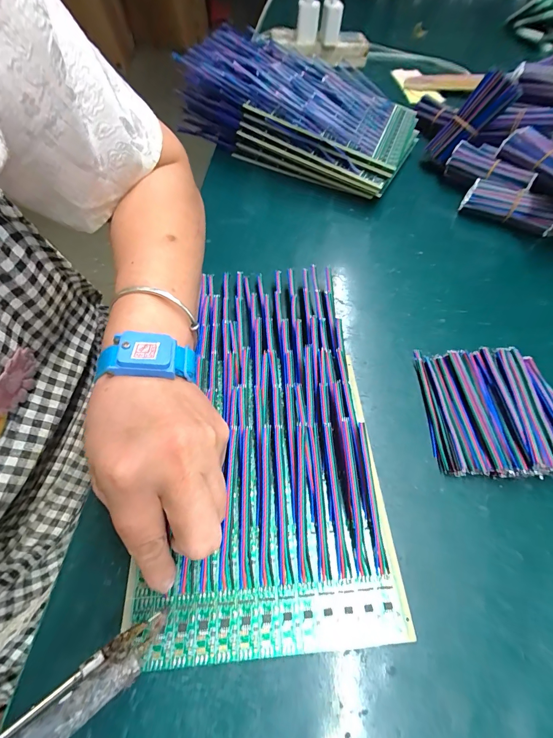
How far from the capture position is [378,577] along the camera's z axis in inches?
7.59

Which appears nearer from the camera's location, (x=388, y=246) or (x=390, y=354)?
(x=390, y=354)

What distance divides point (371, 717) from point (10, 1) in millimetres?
395

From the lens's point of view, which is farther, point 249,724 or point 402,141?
point 402,141

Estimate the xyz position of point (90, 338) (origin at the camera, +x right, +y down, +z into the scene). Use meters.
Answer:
(-0.145, -0.024, 0.243)

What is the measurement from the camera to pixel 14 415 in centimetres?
19.3

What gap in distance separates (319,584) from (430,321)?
0.25 m

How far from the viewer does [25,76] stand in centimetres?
16.3

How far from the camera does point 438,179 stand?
1.465 ft

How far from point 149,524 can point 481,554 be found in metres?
0.21

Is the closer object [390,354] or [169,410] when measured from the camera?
[169,410]

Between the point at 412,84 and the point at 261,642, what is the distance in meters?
0.97

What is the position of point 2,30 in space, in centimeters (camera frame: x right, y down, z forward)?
(-13.1, -16.2, 14.9)

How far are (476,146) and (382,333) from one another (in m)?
0.36

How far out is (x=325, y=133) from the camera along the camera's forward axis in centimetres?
37.8

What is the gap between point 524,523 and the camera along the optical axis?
0.21m

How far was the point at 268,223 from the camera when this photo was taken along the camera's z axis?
1.240 feet

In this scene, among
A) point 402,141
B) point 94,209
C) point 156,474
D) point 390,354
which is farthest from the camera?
point 402,141

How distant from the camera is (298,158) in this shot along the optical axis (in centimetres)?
39.4

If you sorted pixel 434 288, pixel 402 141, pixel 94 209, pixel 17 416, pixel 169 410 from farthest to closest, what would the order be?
pixel 402 141 > pixel 434 288 > pixel 94 209 > pixel 17 416 > pixel 169 410

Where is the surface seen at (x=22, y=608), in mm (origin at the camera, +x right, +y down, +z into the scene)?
(-187, 176, 229)

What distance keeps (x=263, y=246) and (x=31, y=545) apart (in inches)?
13.38

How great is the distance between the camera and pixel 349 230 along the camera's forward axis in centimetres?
37.6
